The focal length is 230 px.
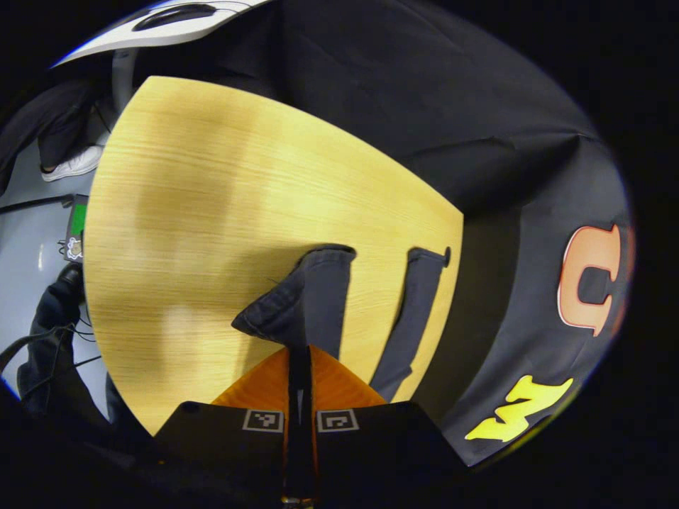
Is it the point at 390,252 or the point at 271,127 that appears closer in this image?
the point at 271,127

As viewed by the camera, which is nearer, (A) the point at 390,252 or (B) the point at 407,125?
(A) the point at 390,252

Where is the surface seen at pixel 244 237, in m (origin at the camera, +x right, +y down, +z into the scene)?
(-0.082, -0.018, 0.184)

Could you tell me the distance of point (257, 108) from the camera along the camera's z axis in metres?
0.168

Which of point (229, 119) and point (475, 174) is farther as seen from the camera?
point (475, 174)

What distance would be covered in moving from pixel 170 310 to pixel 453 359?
733 mm

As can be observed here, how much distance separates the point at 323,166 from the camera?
23.4cm

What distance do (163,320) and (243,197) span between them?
0.463 ft

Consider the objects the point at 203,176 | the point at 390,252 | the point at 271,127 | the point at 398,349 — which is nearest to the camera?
the point at 203,176

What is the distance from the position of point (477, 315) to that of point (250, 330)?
61.2 cm

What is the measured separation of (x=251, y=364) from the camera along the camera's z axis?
0.202 metres

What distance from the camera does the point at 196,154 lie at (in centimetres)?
14.2

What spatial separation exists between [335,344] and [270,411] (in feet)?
0.762

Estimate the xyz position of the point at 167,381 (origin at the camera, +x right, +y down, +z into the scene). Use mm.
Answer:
(-158, 141, 137)

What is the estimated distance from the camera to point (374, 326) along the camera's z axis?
13.68 inches

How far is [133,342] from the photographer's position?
11.7cm

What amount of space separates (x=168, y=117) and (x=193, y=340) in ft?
0.742

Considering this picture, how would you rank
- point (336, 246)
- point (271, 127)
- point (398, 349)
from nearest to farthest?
point (271, 127) < point (336, 246) < point (398, 349)

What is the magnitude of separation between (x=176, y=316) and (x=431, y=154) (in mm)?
775

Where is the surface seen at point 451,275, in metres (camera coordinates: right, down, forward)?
(0.327, 0.066, 0.599)

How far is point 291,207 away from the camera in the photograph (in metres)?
0.214

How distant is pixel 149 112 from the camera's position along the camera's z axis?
0.099 metres

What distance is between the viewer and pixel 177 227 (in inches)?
5.61
